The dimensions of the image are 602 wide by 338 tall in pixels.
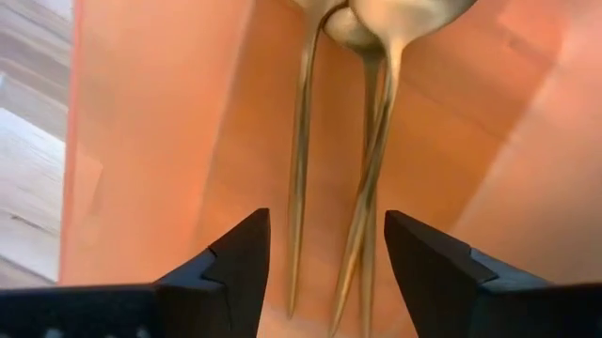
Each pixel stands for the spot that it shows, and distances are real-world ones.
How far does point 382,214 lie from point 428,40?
0.071 m

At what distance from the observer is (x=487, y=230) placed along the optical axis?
12.8 cm

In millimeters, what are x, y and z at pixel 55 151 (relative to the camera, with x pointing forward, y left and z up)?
(143, 120, 8)

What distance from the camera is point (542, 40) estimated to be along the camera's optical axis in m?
0.103

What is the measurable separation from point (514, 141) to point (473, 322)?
0.270ft

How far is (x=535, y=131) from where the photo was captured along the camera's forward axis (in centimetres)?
11.3

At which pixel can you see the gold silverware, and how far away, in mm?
(375,141), 120 mm

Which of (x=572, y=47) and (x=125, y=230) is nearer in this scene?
(x=572, y=47)

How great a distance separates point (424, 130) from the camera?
0.388ft

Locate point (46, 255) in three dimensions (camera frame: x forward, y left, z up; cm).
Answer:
(16.6, 14.3, -4.8)

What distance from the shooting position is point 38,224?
15.9cm

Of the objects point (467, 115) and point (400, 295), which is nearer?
point (467, 115)

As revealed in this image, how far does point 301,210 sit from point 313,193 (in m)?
0.010

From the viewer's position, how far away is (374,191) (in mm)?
128

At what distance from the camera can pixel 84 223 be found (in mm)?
155

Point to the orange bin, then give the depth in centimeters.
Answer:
[150, 122], 13.2 centimeters

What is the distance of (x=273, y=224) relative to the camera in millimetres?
141

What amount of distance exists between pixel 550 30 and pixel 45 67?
0.645 feet
